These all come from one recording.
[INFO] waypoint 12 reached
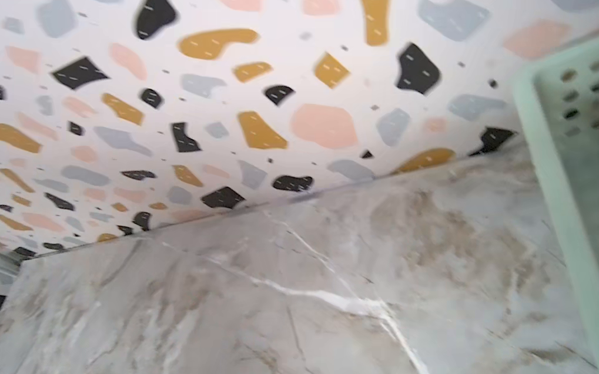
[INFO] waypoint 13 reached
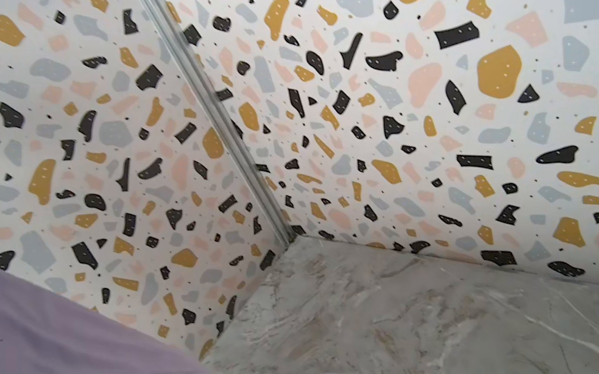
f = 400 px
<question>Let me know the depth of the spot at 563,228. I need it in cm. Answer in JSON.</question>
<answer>{"result_cm": 60.3}</answer>
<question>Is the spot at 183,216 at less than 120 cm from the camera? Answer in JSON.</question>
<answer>{"result": true}</answer>
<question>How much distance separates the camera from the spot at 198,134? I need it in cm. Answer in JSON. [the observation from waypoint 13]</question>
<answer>{"result_cm": 89.1}</answer>
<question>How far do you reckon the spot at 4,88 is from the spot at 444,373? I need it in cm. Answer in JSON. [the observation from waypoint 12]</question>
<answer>{"result_cm": 45.0}</answer>
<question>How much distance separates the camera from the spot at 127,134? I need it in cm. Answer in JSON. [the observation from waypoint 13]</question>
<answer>{"result_cm": 78.6}</answer>
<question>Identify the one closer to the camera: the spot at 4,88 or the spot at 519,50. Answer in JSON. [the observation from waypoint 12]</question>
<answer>{"result": "spot at 519,50"}</answer>
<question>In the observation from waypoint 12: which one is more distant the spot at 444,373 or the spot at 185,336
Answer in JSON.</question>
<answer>{"result": "spot at 185,336"}</answer>
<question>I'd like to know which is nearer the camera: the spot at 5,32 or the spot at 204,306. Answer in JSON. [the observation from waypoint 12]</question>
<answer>{"result": "spot at 5,32"}</answer>
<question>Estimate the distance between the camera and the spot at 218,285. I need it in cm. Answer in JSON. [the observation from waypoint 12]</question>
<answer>{"result_cm": 40.6}</answer>
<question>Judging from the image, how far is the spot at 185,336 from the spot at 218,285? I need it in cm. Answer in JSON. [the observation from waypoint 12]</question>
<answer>{"result_cm": 5.8}</answer>
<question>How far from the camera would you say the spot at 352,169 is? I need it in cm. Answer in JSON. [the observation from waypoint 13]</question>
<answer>{"result_cm": 79.0}</answer>
